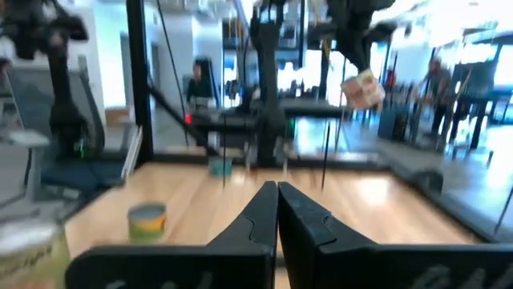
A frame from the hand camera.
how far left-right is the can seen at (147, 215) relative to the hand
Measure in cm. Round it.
19 to the left
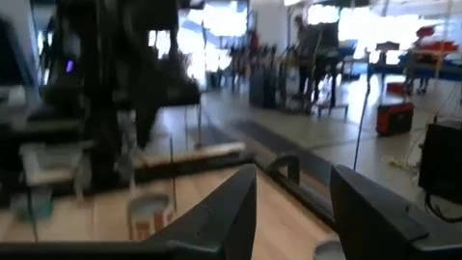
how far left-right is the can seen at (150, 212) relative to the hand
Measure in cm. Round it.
17 to the left
